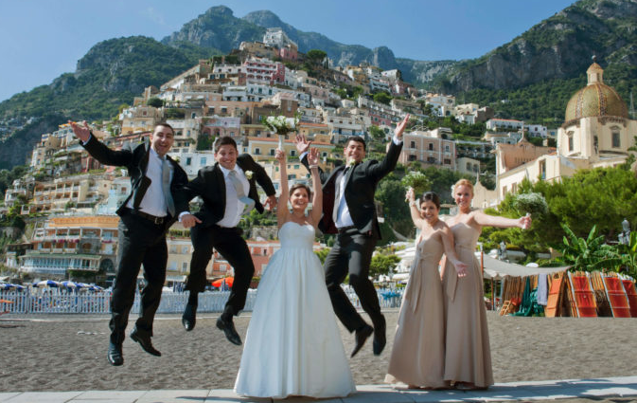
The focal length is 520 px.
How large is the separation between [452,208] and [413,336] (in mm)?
52497

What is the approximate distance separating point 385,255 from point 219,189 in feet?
124

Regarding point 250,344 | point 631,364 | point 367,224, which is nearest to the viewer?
point 250,344

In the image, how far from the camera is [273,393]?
4.23m

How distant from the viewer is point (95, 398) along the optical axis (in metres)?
4.24

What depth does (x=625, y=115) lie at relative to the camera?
4963 centimetres

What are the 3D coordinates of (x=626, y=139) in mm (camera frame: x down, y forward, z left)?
(-5641, 48168, -28226)

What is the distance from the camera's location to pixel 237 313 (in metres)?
5.29

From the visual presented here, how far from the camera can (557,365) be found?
6601mm

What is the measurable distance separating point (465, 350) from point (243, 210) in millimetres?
2643

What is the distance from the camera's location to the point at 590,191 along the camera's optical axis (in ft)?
87.0

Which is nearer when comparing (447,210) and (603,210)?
(603,210)

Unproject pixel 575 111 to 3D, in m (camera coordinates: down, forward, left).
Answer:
(-8.67, 50.62, -24.75)

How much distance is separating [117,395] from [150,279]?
1129 mm

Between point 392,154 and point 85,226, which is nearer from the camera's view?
point 392,154

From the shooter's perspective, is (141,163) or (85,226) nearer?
(141,163)

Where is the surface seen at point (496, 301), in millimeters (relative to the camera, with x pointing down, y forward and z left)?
(4226, 22195, -7560)

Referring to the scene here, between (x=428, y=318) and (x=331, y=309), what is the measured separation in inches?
46.5

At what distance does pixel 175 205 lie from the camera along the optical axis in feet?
16.6

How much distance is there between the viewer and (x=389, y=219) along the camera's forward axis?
237 ft

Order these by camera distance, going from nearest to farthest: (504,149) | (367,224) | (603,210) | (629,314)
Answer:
1. (367,224)
2. (629,314)
3. (603,210)
4. (504,149)

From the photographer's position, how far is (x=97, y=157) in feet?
16.4

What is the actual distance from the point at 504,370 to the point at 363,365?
1.75 m
